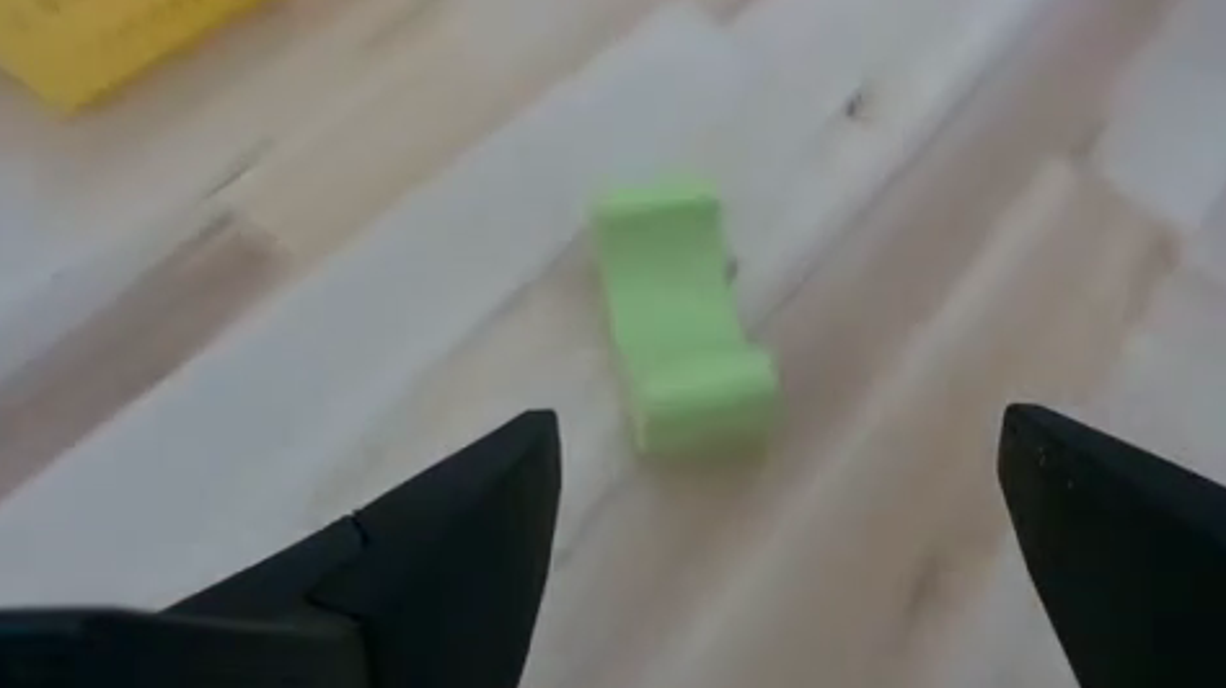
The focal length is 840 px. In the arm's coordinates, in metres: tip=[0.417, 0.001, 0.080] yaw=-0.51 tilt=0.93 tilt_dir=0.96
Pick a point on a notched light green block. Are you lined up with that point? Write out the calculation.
Notched light green block: at (699, 371)
Where the gripper would land if it went straight down: (703, 601)
Offset right in the picture ≈ -0.005 m
Offset up in the picture ≈ 0.041 m
Picture right, in the arm's axes = (cos(yaw), sin(yaw)) = (cos(-0.51), sin(-0.51)) = (0.873, -0.488)
Picture up, in the arm's axes = (-sin(yaw), cos(yaw)) = (0.488, 0.873)
Move = offset right · picture right + offset up · picture up = -0.005 · (0.873, -0.488) + 0.041 · (0.488, 0.873) = (0.016, 0.038) m
New position = tip + move = (0.417, 0.001) + (0.016, 0.038) = (0.433, 0.039) m
Distance to move = √(0.016² + 0.038²) = 0.041 m
Lined up (within 0.02 m)? 0.041 ≥ 0.02, so no
